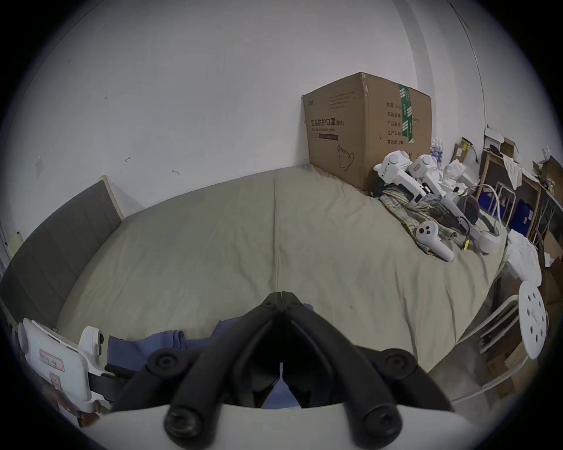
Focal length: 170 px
When you look at this picture and think about how far things are from the camera, which would you say is nearer, the point at <203, 298> or the point at <423, 176>?

The point at <203, 298>.

how far between the point at <206, 100> and the point at <423, 176>
(Unit: inches)

47.9 in.

Does the camera see the point at <267, 156> from a shorter distance than the point at <268, 238>? Answer yes or no.

No.

camera to the point at <247, 212> distance pls
(Unit: inches)

23.8 in.

